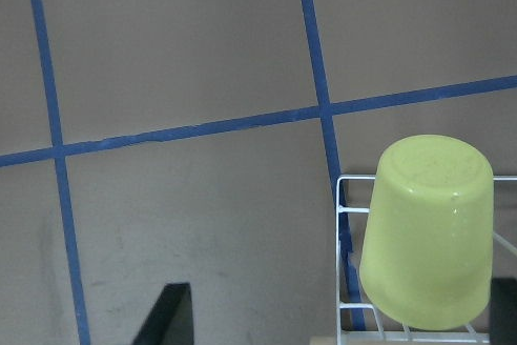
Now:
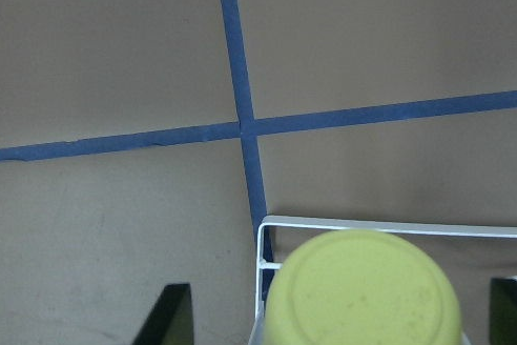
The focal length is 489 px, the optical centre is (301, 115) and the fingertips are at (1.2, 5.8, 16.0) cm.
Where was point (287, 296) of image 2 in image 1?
[391, 162]
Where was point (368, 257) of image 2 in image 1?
[435, 145]
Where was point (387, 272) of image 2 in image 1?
[447, 150]
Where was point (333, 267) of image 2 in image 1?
[415, 150]
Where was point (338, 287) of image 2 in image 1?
[420, 158]
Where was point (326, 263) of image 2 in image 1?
[411, 148]
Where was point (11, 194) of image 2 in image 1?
[149, 166]
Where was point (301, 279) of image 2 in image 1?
[397, 155]
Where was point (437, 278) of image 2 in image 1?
[477, 152]
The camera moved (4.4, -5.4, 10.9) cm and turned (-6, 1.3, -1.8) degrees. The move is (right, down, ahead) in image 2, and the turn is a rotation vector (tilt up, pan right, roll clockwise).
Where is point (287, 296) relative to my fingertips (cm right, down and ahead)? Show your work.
Match in image 1: (391, 162)
Lens distortion: small
Without the rotation = (391, 162) rotated by (6, -1.3, 1.8) degrees = (378, 113)
Parallax in y = 113 - 296 = -183 px
Pixels from centre = 113 - 115 = -2 px
Depth = (focal length × move down - pixels from centre × move ahead) / parallax = (489 × (-5.4) - (-2) × 10.9) / (-183) = (-2640.6 - (-21.8)) / (-183) = -2618.8 / (-183) = 14.3 cm
Right of the camera = (x - centre x) × depth / focal length = (287 - 301) × 14.3 / 489 = -0.4 cm
Down from the camera = (y - centre y) × depth / focal length = (296 - 115) × 14.3 / 489 = 5.3 cm
Offset = (right, down, depth) - fingertips = (-0.4, 5.3, 14.3) - (1.2, 5.8, 16.0) = (-1.6, -0.5, -1.7) cm
Between the fingers? yes
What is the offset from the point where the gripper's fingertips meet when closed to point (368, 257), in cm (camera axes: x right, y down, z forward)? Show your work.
Match in image 1: (435, 145)
Lens distortion: small
Without the rotation = (435, 145) rotated by (6, -1.3, 1.8) degrees = (423, 98)
Parallax in y = 98 - 257 = -159 px
Pixels from centre = 98 - 115 = -17 px
Depth = (focal length × move down - pixels from centre × move ahead) / parallax = (489 × (-5.4) - (-17) × 10.9) / (-159) = (-2640.6 - (-185.3)) / (-159) = -2455.3 / (-159) = 15.4 cm
Right of the camera = (x - centre x) × depth / focal length = (368 - 301) × 15.4 / 489 = 2.1 cm
Down from the camera = (y - centre y) × depth / focal length = (257 - 115) × 15.4 / 489 = 4.5 cm
Offset = (right, down, depth) - fingertips = (2.1, 4.5, 15.4) - (1.2, 5.8, 16.0) = (0.9, -1.3, -0.6) cm
Between the fingers? maybe
